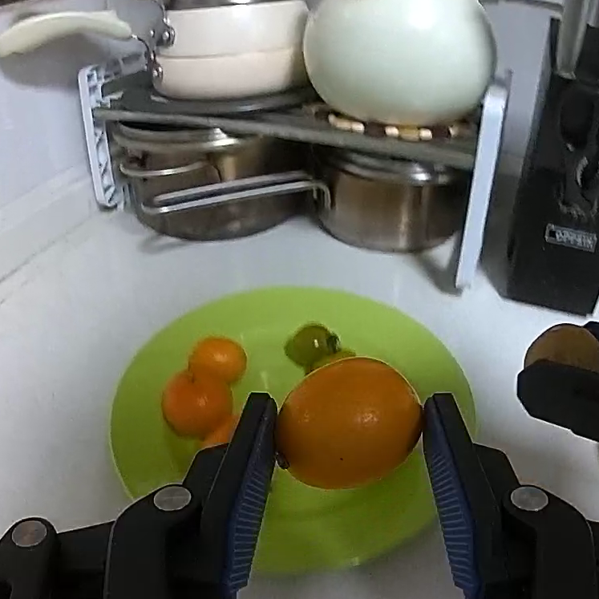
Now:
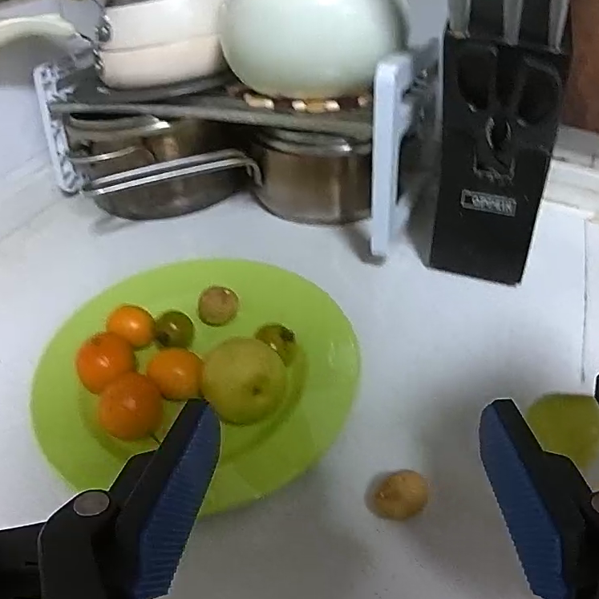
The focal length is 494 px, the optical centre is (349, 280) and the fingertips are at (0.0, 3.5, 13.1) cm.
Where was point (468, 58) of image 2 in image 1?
[574, 99]
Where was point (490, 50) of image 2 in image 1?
[598, 93]
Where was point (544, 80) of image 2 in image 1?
out of view
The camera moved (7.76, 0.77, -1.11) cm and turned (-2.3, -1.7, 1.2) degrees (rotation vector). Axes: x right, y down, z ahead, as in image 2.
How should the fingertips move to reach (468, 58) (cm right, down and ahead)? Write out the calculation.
Match in image 1: (574, 99)
Lens distortion: too large to triangulate
Depth: about 29.4 cm
Right of the camera: about 7.8 cm
Down from the camera: about -14.5 cm
From the fingertips = (right, down, depth) - fingertips = (7.8, -14.5, 29.4) - (0.0, 3.5, 13.1) = (7.8, -18.0, 16.3) cm
If I closed now, would that point be between the fingertips? no
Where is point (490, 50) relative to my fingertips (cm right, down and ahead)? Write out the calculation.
Match in image 1: (598, 93)
Lens distortion: too large to triangulate
Depth: about 27.9 cm
Right of the camera: about 8.9 cm
Down from the camera: about -14.5 cm
From the fingertips = (right, down, depth) - fingertips = (8.9, -14.5, 27.9) - (0.0, 3.5, 13.1) = (8.9, -18.0, 14.8) cm
If I closed now, would that point be between the fingertips? no
